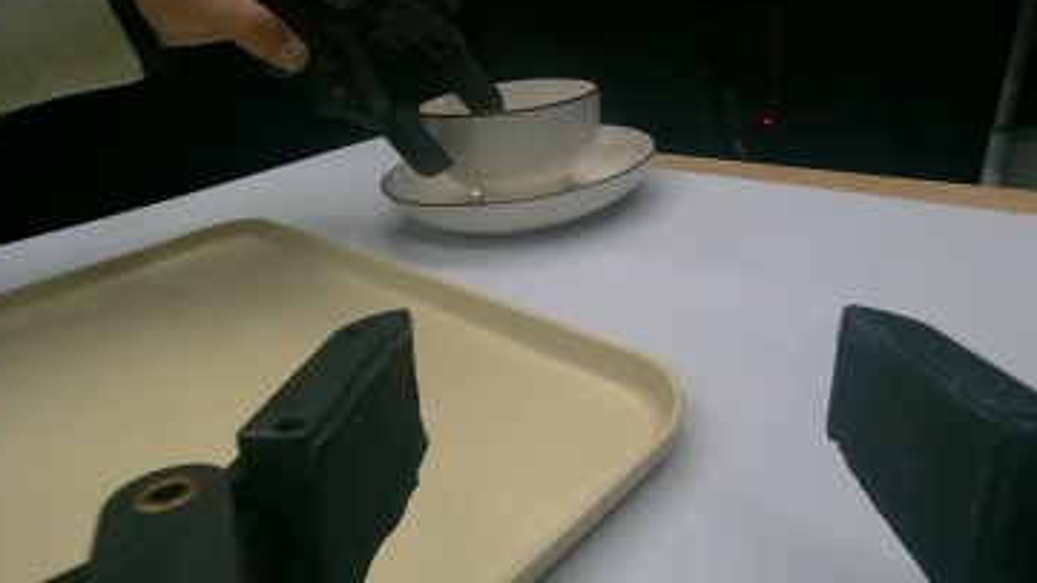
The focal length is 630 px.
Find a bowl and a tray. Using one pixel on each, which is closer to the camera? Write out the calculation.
Bowl: pixel (515, 147), depth ≈ 36.0 cm
Tray: pixel (127, 357), depth ≈ 28.8 cm
Compare the depths: 28.8 < 36.0
Closer to the camera: tray
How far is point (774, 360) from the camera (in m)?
0.23
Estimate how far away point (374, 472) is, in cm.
8.1
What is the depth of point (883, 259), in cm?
29.5
